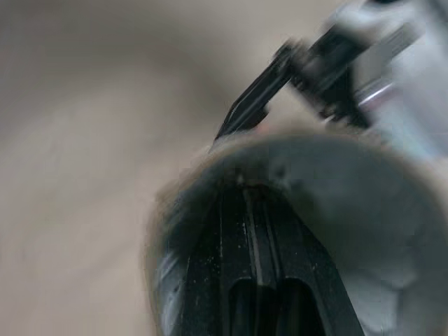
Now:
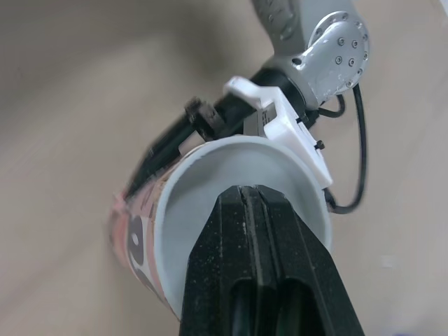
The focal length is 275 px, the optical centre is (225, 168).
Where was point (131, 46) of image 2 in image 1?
[17, 118]
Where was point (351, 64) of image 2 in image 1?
moved
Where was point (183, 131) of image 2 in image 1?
moved
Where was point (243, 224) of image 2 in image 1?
on the gripper
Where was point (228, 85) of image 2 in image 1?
moved
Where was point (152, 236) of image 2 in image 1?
moved
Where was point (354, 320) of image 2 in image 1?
on the gripper
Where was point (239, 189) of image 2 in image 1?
on the gripper
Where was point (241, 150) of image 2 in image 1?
moved
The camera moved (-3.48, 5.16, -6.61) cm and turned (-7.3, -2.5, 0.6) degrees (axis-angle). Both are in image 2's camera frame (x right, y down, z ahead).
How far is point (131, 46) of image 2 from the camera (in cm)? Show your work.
In image 1: (17, 118)
Lens distortion: small
With the camera's turn undone = (17, 118) rotated by (7.3, 2.5, -0.6) degrees = (29, 85)
Parallax in x = 29 − 131 = -102 px
Pixels from centre = 29 − 225 = -196 px
Depth = (focal length × move right − pixels from centre × move ahead) ÷ parallax = (275 × (-3.48) − (-196) × (-6.61)) ÷ (-102) = (-957 − 1295.56) ÷ (-102) = -2252.56 ÷ (-102) = 22.1 cm
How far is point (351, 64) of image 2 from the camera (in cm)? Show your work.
In image 1: it moved, so can't triangulate
Depth ≈ 18.6 cm
